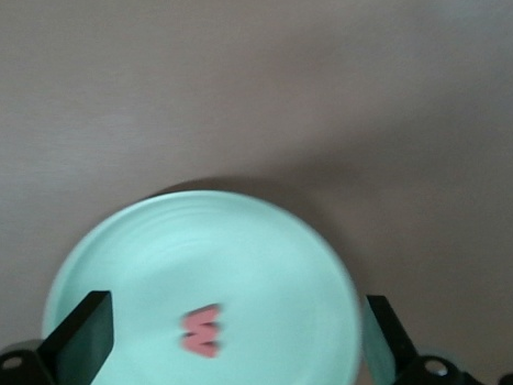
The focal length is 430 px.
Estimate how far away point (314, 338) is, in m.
0.291
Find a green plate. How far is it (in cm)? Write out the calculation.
Location: (236, 319)
Opposite edges: (47, 301), (356, 301)
Span in the image = 356 - 47 = 309 px
Physical span ~ 19.4 cm
Distance = focal length * physical span / span in the image = 430 * 19.4 / 309 = 27.0 cm
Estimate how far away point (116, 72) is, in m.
0.274
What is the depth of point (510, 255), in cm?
30.0
